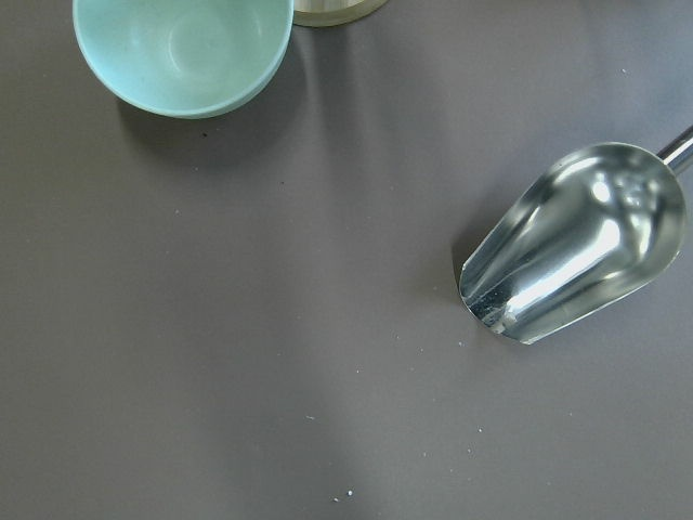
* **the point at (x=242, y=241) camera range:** 35.6 centimetres
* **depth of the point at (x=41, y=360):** 35.9 centimetres
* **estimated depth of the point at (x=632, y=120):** 35.1 centimetres
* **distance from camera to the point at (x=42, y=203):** 35.9 centimetres
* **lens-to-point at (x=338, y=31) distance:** 35.5 centimetres
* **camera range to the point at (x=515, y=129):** 35.3 centimetres
